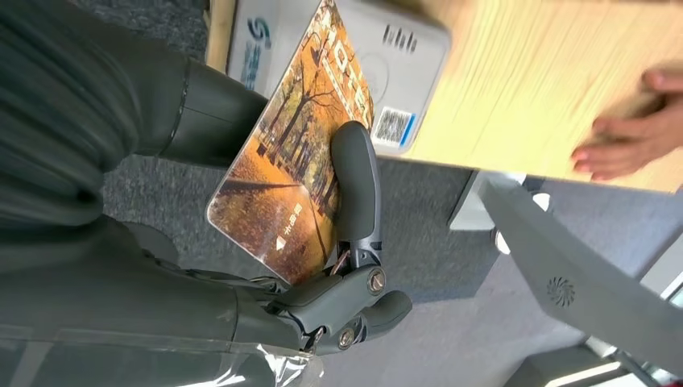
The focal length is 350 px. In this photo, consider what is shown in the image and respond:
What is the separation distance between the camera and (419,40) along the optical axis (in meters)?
0.191

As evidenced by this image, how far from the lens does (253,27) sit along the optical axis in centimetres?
15.2

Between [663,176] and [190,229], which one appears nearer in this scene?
[663,176]

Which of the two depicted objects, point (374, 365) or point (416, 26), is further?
point (374, 365)

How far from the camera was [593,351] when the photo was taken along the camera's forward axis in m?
3.064

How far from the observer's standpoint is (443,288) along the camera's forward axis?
183.8cm

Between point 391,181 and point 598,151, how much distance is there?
37.21 inches

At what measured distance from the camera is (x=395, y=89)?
0.656 ft

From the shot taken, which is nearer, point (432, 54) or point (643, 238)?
point (432, 54)

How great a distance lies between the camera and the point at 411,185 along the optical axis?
132.5 cm

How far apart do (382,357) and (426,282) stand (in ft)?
2.152

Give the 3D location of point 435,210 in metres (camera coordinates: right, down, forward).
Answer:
(0.395, 0.049, 1.453)

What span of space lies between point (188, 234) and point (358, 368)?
1.514m

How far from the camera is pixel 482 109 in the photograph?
26.4 cm

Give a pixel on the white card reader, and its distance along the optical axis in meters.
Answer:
(387, 48), 0.186 meters

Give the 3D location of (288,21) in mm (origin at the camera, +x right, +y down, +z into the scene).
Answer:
(-23, -80, 155)

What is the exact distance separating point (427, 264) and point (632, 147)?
1382 mm

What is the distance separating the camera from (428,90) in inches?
8.26
